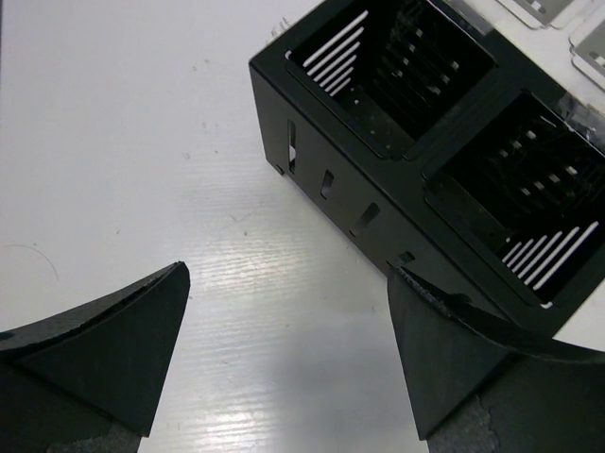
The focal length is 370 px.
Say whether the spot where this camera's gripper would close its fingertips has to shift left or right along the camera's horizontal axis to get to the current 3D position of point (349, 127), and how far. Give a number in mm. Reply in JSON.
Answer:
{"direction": "right", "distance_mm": 29}

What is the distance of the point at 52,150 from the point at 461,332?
1.123 feet

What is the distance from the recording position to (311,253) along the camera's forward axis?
29.5 centimetres

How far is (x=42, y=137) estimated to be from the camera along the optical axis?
30.8 cm

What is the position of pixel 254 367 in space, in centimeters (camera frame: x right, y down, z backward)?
(-3.5, 10.5, -27.9)

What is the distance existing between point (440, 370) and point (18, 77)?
1.296ft

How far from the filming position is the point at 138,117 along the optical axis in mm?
312

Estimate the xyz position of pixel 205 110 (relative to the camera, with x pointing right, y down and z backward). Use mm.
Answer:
(-81, -101, -314)

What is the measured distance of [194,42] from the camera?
0.325m

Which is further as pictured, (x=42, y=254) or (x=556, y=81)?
(x=42, y=254)

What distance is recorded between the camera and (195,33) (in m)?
0.326

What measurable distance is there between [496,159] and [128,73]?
0.302 meters

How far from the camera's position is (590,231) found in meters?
0.184

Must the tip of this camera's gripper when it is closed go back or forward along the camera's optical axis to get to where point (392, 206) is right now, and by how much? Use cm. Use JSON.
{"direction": "forward", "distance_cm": 2.3}

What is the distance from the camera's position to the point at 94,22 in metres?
0.326

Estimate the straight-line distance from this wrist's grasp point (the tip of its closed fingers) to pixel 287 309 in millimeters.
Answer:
145

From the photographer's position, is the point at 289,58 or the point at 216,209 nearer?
the point at 289,58

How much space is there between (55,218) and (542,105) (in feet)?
1.123

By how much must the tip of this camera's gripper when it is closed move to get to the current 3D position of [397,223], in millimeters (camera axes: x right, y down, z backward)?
(54, -21, -34)

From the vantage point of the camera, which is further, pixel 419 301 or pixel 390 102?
pixel 390 102

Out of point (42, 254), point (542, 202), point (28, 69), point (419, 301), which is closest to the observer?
point (419, 301)

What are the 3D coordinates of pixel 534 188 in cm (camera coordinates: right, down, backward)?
(14.6, -2.5, -22.9)

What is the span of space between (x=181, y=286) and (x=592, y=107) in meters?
0.211

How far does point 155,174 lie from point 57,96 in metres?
0.113

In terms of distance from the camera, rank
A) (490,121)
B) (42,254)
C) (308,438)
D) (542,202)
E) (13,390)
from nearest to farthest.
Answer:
(13,390), (490,121), (542,202), (308,438), (42,254)

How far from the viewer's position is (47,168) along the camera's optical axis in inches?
11.93

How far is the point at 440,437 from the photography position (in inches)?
3.74
